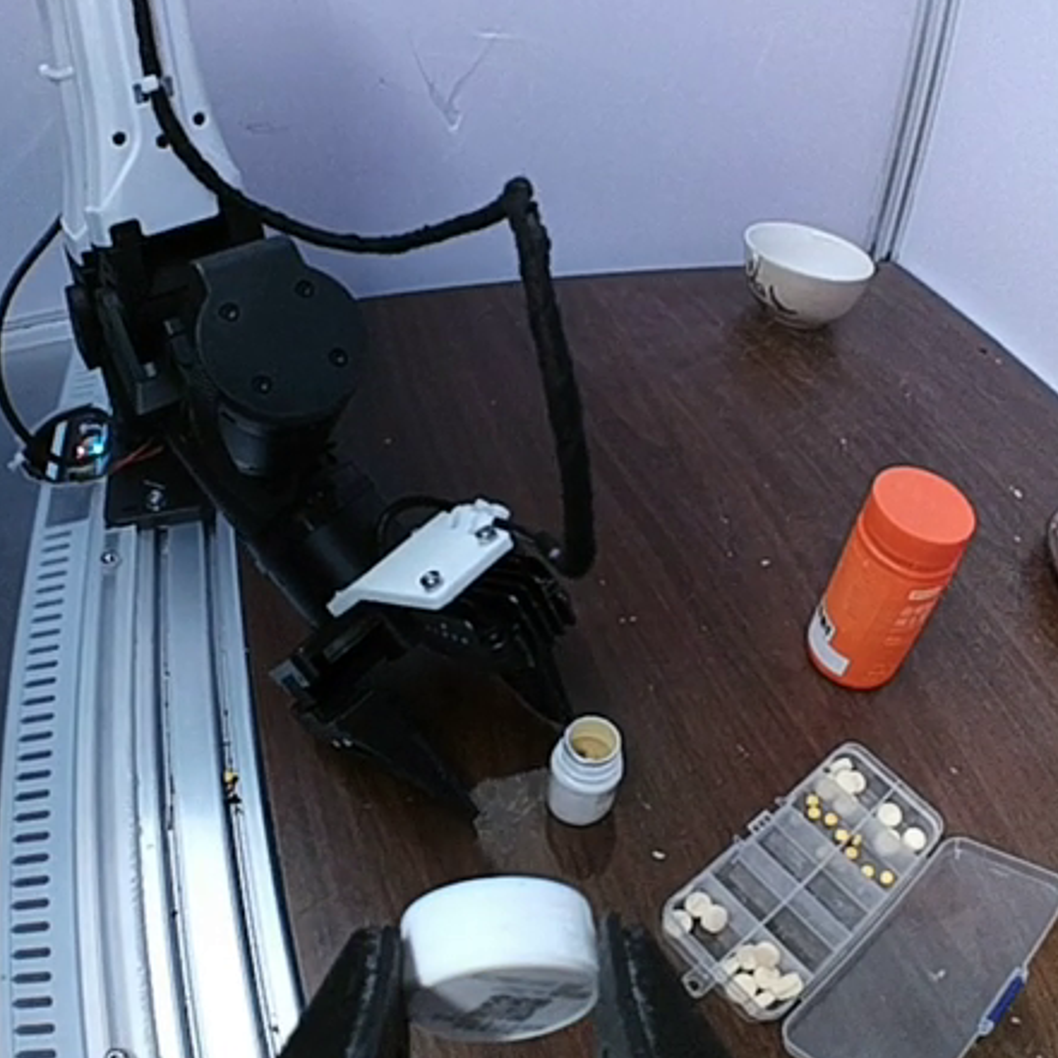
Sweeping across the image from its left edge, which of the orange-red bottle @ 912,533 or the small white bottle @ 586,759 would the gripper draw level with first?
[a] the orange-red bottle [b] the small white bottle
b
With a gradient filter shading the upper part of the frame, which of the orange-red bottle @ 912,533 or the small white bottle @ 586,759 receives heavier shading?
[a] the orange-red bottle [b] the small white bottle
a
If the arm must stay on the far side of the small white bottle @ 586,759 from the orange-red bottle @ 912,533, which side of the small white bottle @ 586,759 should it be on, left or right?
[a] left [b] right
a
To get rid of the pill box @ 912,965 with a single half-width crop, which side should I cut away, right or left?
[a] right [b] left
a
